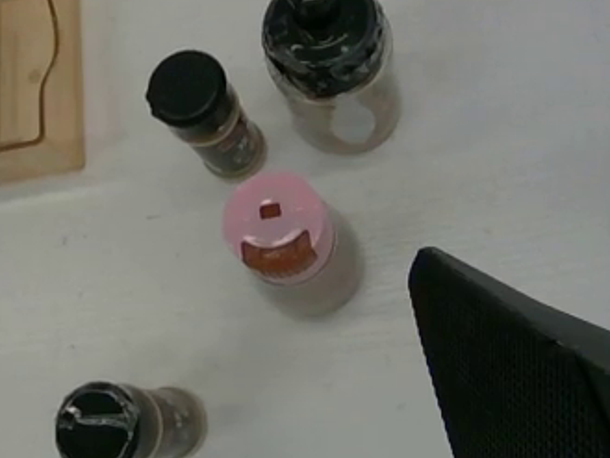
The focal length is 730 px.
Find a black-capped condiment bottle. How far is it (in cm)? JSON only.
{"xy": [327, 30], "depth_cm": 33.4}
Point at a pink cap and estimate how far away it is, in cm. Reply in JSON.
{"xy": [277, 229], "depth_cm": 32.3}
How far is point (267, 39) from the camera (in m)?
0.351
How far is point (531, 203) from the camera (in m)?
0.397
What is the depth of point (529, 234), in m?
0.392
